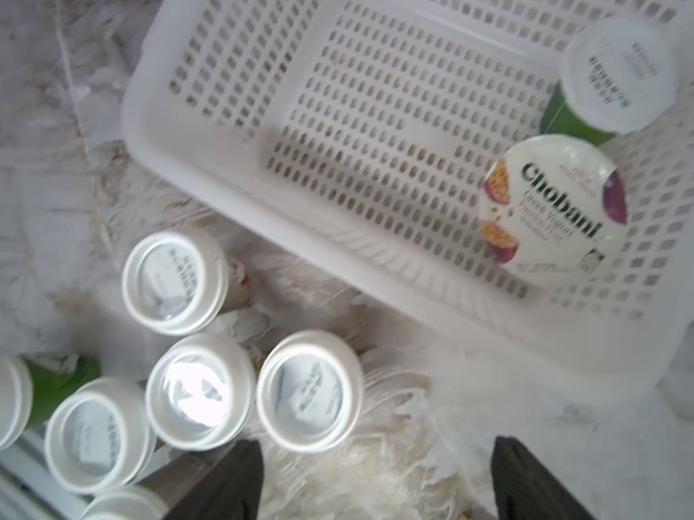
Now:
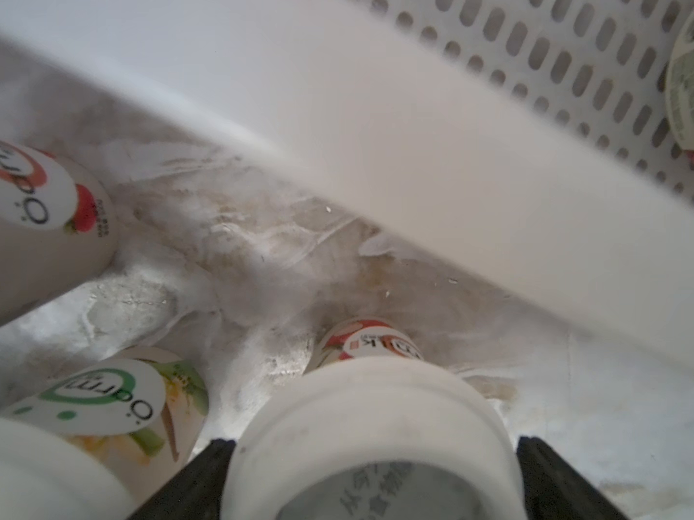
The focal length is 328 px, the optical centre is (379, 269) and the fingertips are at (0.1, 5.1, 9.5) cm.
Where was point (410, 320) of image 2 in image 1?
[373, 338]
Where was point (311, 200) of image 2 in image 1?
[331, 279]
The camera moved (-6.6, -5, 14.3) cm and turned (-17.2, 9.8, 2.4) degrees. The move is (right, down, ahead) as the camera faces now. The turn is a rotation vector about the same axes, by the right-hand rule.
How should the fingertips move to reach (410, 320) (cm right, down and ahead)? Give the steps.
Same point in image 1: (373, 338)
Lens distortion: small
Without the rotation = (373, 338) rotated by (17.2, -9.8, -2.4) degrees = (317, 240)
Shift in x = 317 - 410 = -93 px
Pixels from centre = 317 - 379 = -62 px
Depth = (focal length * move right - pixels from centre * move ahead) / shift = (328 * (-6.6) - (-62) * 14.3) / (-93) = (-2164.8 - (-886.6)) / (-93) = -1278.2 / (-93) = 13.7 cm
Right of the camera = (x - centre x) * depth / focal length = (410 - 379) * 13.7 / 328 = 1.3 cm
Down from the camera = (y - centre y) * depth / focal length = (320 - 269) * 13.7 / 328 = 2.1 cm
Offset = (right, down, depth) - fingertips = (1.3, 2.1, 13.7) - (0.1, 5.1, 9.5) = (1.2, -3.0, 4.2) cm
Would closing now pinch that exact spot? no
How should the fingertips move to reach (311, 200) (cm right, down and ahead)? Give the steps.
Same point in image 1: (331, 279)
Lens distortion: small
Without the rotation = (331, 279) rotated by (17.2, -9.8, -2.4) degrees = (267, 180)
Shift in x = 267 - 311 = -44 px
Pixels from centre = 267 - 379 = -112 px
Depth = (focal length * move right - pixels from centre * move ahead) / shift = (328 * (-6.6) - (-112) * 14.3) / (-44) = (-2164.8 - (-1601.6)) / (-44) = -563.2 / (-44) = 12.8 cm
Right of the camera ≈ -2.6 cm
Down from the camera ≈ -2.5 cm
Offset = (right, down, depth) - fingertips = (-2.6, -2.5, 12.8) - (0.1, 5.1, 9.5) = (-2.7, -7.6, 3.3) cm
Would closing now pinch that exact spot? no
